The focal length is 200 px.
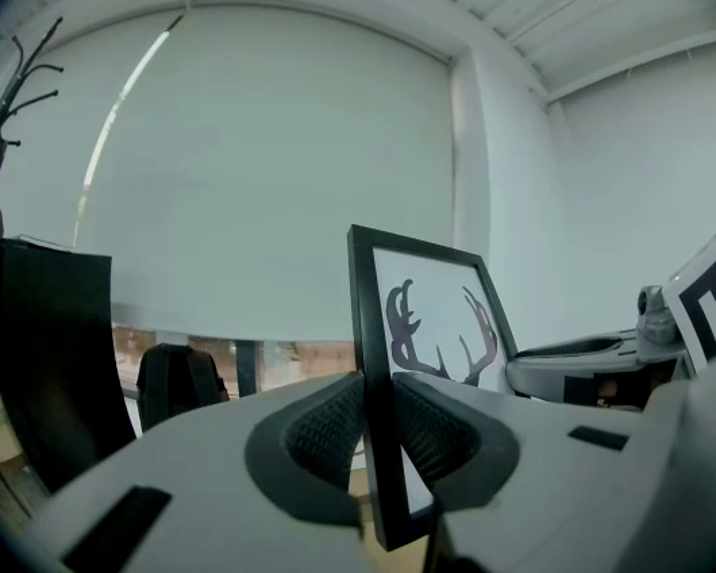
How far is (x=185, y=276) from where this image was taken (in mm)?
574

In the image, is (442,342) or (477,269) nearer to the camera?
(442,342)

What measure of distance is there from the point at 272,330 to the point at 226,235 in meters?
0.356

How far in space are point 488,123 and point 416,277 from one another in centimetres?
116.0

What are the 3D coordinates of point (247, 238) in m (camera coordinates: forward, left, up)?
(0.634, 0.372, 0.157)

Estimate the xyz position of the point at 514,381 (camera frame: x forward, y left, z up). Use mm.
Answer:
(132, -125, -80)

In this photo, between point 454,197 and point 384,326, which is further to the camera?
point 454,197

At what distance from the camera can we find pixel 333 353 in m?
1.075

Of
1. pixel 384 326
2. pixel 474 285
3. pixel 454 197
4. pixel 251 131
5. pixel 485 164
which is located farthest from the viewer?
pixel 454 197

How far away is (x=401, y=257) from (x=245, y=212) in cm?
67.0

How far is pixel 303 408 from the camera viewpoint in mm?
72

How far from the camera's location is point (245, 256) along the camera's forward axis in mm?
636

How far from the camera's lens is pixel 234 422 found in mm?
59

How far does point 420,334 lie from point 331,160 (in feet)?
2.579

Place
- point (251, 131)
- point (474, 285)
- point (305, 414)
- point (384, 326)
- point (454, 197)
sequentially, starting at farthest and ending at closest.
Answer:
point (454, 197) → point (251, 131) → point (474, 285) → point (384, 326) → point (305, 414)

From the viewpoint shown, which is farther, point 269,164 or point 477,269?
point 269,164

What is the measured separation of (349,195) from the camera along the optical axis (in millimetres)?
737

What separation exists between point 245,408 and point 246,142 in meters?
0.855

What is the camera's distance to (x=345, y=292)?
2.483ft

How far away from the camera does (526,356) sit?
0.130 m

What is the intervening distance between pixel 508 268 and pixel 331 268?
0.774 m

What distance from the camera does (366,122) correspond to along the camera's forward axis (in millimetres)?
735

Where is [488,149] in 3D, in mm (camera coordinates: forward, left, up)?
(723, -606, 643)
